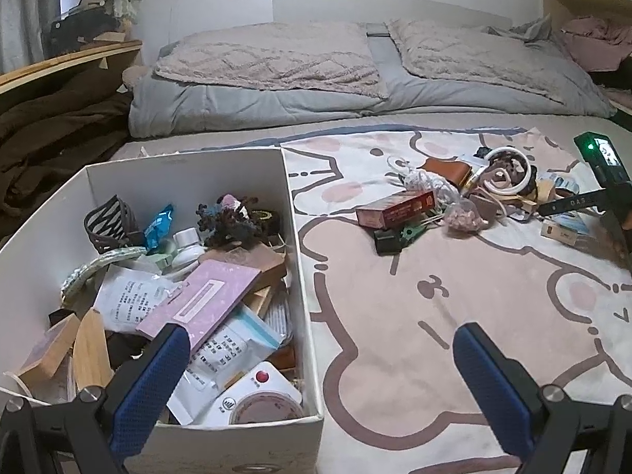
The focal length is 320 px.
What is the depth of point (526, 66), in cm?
87.8
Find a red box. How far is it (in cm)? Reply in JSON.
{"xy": [386, 214], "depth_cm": 34.9}
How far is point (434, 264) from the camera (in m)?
0.33
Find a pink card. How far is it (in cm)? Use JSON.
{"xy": [206, 297], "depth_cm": 22.8}
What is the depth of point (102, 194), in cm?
33.8
